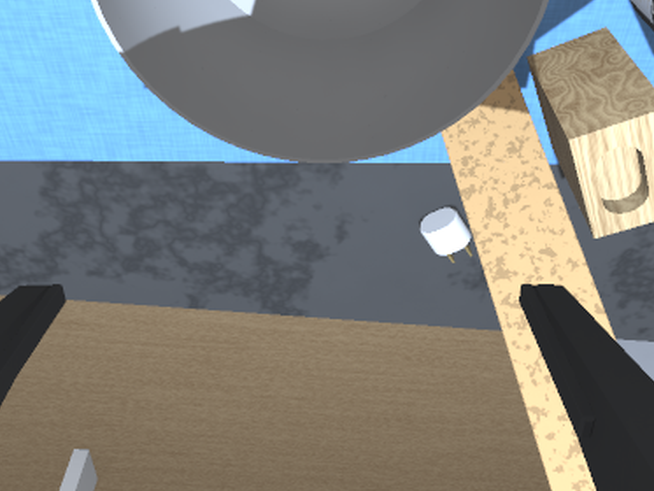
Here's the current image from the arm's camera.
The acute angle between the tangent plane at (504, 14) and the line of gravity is 7 deg.
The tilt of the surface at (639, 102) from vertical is 0 deg.
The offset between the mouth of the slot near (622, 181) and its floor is 1.0 cm.
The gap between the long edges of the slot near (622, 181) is 2.1 cm.
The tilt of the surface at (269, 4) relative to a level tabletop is 0 deg.
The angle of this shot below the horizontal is 45 deg.
